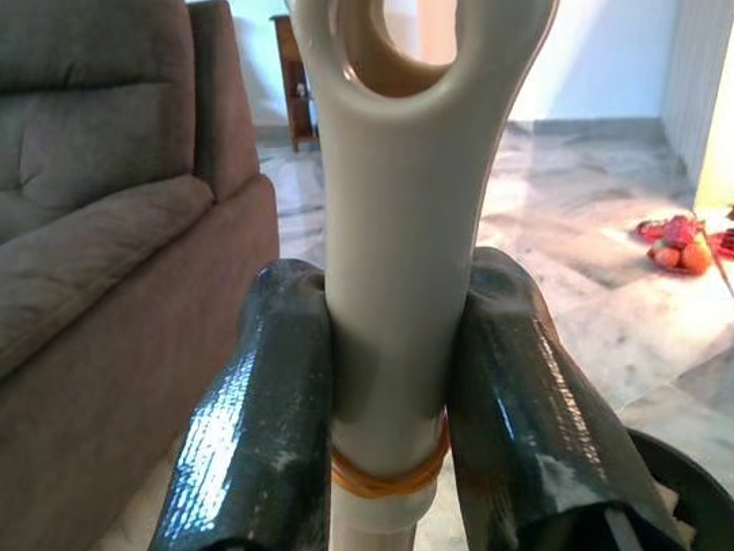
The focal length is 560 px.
For the spot at pixel [603, 349] and the broom at [402, 202], which is farther from the camera?
The spot at pixel [603, 349] is deeper.
For the spot at pixel [68, 242] and the spot at pixel [421, 295], which is farther from the camera?
The spot at pixel [68, 242] is deeper.
For the spot at pixel [730, 242] and the spot at pixel [83, 254], which is farther from the camera?
The spot at pixel [730, 242] is deeper.
For the spot at pixel [704, 254] and the spot at pixel [124, 500], which is farther from the camera?
The spot at pixel [704, 254] is deeper.
